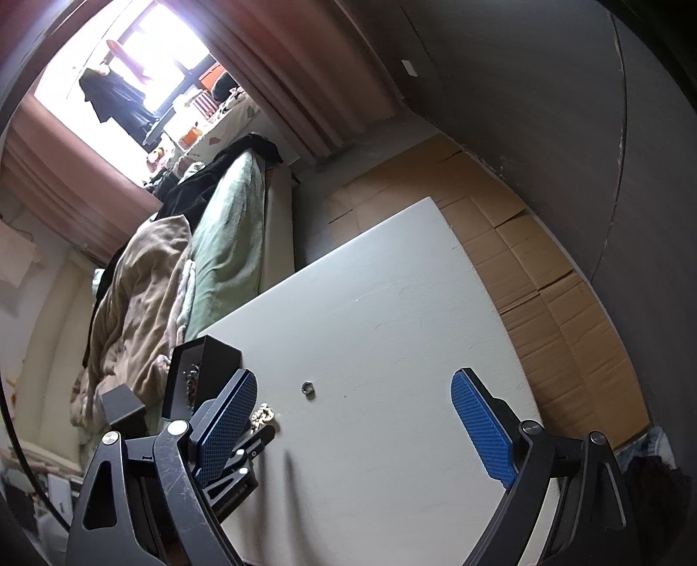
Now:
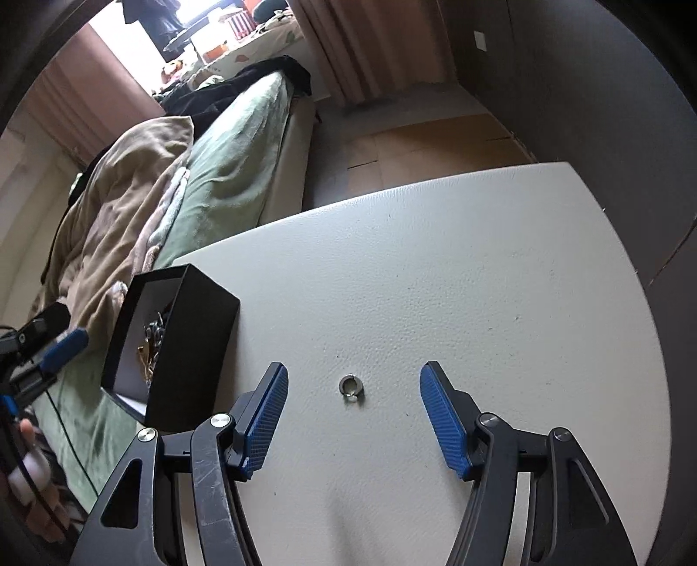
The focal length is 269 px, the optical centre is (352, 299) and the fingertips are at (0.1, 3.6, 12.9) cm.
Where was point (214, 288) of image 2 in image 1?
[224, 347]
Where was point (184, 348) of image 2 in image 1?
[212, 391]
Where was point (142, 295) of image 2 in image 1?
[181, 360]
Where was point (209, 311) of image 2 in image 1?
[223, 363]
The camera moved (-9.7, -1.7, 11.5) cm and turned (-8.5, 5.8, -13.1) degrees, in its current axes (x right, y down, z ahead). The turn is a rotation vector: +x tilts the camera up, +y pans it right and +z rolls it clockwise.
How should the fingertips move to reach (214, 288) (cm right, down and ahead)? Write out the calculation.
Same point in image 1: (224, 347)
Lens distortion: too large to triangulate
Depth: about 18.1 cm
Right of the camera: about -10.2 cm
Down from the camera: about -0.9 cm
Offset = (right, down, depth) - fingertips = (-10.2, -0.9, 18.1) - (0.1, 3.6, 12.9) = (-10.3, -4.5, 5.2) cm
Would the fingertips close on that exact spot? no
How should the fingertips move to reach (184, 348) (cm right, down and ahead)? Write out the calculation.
Same point in image 1: (212, 391)
Lens distortion: too large to triangulate
Depth: about 15.1 cm
Right of the camera: about -11.1 cm
Down from the camera: about 3.2 cm
Offset = (right, down, depth) - fingertips = (-11.1, 3.2, 15.1) - (0.1, 3.6, 12.9) = (-11.2, -0.4, 2.2) cm
Would the fingertips close on that exact spot? no
